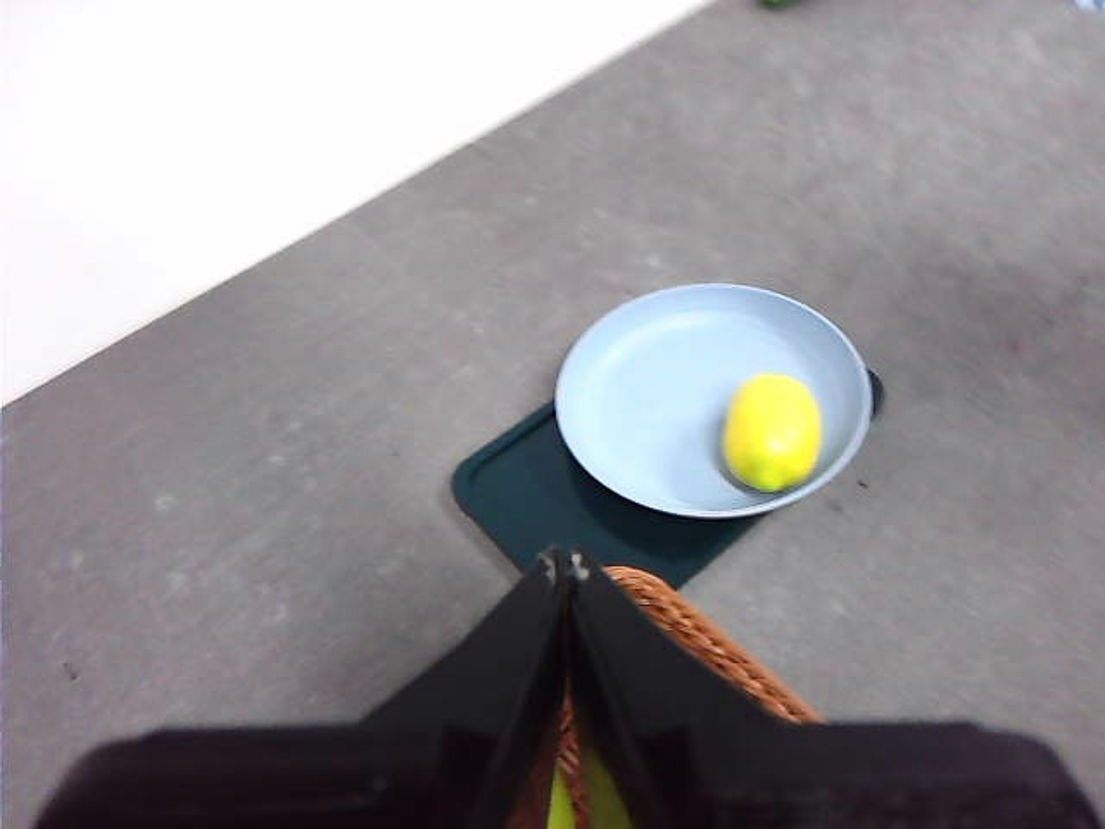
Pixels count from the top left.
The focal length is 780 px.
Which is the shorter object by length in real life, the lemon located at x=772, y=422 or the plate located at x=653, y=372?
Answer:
lemon
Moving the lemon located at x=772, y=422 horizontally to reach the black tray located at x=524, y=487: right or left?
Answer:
left
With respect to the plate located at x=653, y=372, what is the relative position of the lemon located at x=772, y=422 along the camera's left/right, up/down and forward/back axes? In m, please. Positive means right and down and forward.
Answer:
[+0.057, +0.035, -0.111]
